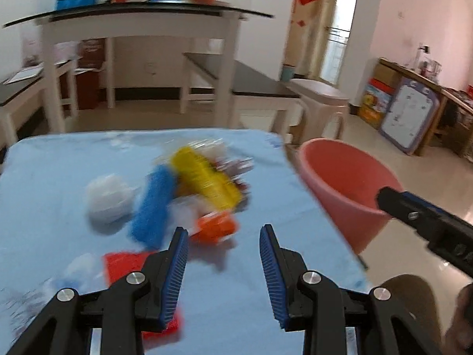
Input: camera-relative depth of the bucket at x=345, y=186 versus the yellow wrapper: closer or farther?
Output: Farther
Input: If the orange packet at x=216, y=227 had to go to where the yellow wrapper at x=207, y=176 is, what would the move be in the camera's left/right, up/down and forward/back directions? I need it in mm. Roughly is fine.
Output: Left by 11 mm, up by 52 mm, forward by 30 mm
Input: what's the camera-frame offset from the red packet at x=124, y=265 to the bucket at x=345, y=186 (left/right, up/down, forward/back)? I need it in mm. Roughly is fine.
Output: Right by 371 mm, up by 54 mm, forward by 290 mm
